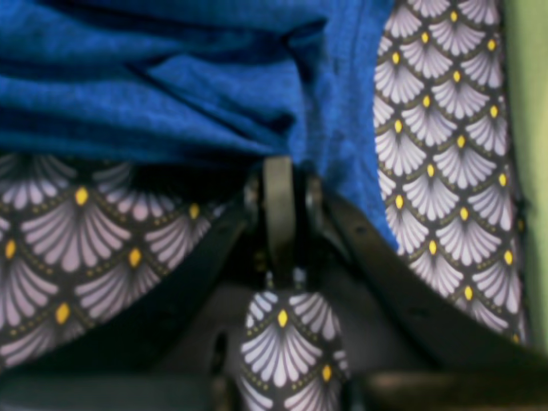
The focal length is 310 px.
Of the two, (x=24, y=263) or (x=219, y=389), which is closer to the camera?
(x=219, y=389)

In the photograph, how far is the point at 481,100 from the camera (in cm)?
16.8

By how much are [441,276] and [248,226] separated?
0.367ft

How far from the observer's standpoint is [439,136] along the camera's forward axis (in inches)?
6.42

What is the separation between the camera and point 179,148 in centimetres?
11.2

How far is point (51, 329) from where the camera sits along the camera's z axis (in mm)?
109

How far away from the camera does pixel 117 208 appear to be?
12.1 centimetres

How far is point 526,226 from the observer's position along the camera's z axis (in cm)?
15.5

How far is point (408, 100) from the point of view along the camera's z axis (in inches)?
6.41

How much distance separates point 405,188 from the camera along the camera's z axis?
15.3 centimetres

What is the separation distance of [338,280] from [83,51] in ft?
0.35

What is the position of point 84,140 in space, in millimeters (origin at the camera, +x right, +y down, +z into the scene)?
(-63, -22, 108)

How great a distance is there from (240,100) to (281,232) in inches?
2.05

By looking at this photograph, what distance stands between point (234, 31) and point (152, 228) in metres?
0.08

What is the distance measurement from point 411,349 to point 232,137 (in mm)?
86

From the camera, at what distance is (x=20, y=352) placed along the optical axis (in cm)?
10.6

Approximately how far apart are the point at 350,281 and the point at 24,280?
0.11 m

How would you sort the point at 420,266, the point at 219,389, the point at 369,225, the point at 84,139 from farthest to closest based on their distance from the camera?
1. the point at 420,266
2. the point at 84,139
3. the point at 369,225
4. the point at 219,389

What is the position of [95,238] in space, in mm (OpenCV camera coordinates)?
(-64, 12, 117)

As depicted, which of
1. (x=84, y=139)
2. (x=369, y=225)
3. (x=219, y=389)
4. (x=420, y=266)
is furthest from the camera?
(x=420, y=266)

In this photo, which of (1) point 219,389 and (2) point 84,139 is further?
(2) point 84,139

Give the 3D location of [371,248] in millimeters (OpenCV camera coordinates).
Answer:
(24, 10, 75)

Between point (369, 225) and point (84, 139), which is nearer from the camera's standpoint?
point (369, 225)
